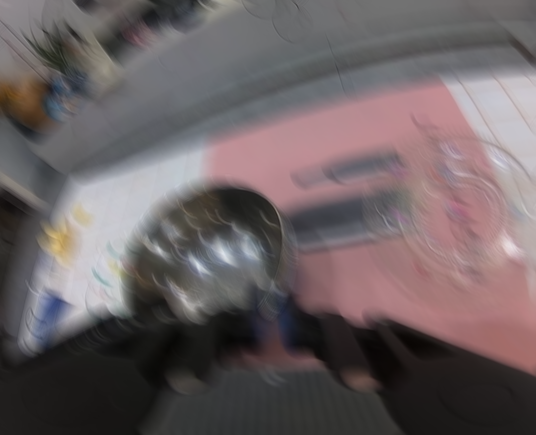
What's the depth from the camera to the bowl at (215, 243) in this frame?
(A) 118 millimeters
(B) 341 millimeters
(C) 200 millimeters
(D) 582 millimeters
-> (C) 200 millimeters
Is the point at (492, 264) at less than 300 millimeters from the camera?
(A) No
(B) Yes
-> (B) Yes
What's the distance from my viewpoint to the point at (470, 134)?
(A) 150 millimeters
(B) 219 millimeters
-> (B) 219 millimeters
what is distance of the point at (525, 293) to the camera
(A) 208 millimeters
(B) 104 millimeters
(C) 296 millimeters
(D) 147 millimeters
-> (D) 147 millimeters
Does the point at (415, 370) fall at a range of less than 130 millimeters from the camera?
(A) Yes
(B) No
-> (A) Yes
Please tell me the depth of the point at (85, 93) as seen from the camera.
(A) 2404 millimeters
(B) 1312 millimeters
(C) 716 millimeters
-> (B) 1312 millimeters
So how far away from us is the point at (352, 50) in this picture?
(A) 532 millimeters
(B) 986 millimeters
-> (B) 986 millimeters
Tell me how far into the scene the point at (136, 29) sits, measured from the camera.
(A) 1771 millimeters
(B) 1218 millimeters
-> (B) 1218 millimeters
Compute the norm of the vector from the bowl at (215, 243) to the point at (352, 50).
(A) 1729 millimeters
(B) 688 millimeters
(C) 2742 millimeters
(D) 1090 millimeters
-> (D) 1090 millimeters
